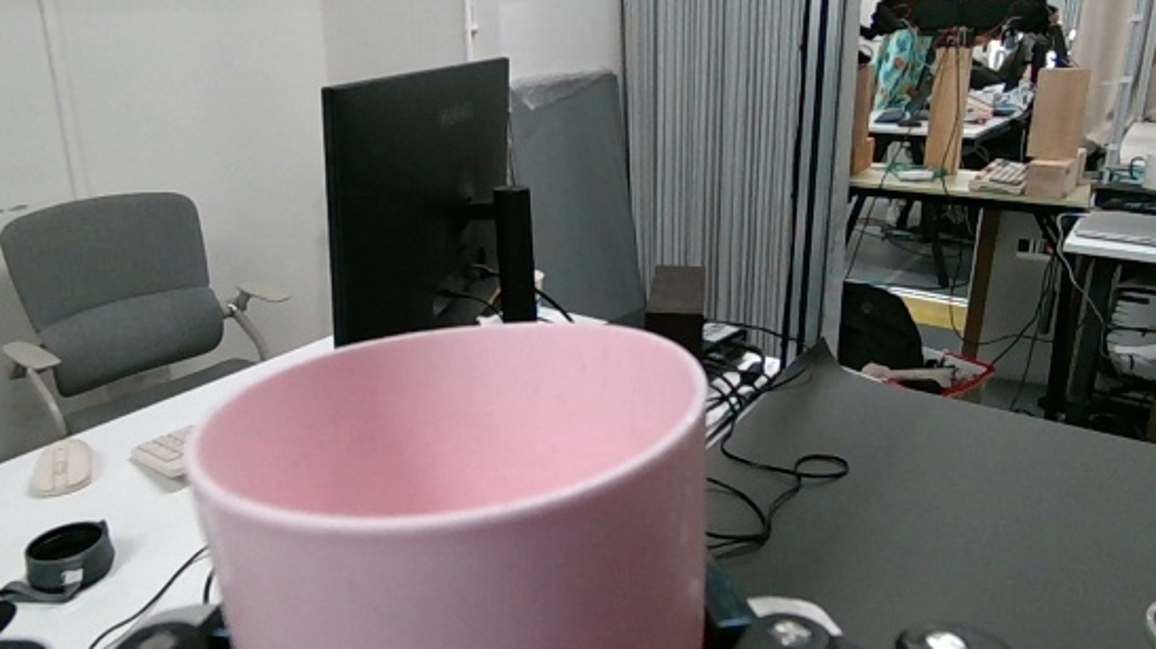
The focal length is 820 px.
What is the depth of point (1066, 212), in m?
2.23
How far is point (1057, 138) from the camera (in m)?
2.31
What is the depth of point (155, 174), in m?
2.21
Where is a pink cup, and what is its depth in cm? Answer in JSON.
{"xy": [459, 535], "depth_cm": 8.2}
